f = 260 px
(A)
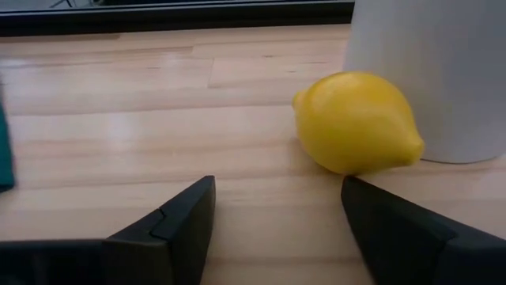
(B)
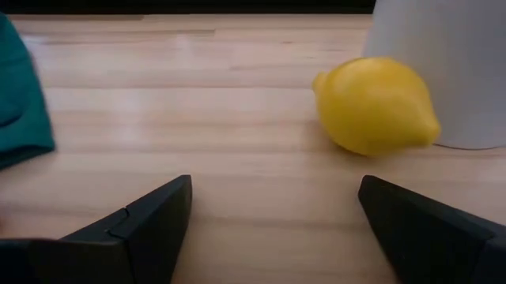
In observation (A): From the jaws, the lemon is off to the right as seen in the photo.
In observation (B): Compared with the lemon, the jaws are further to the left in the image.
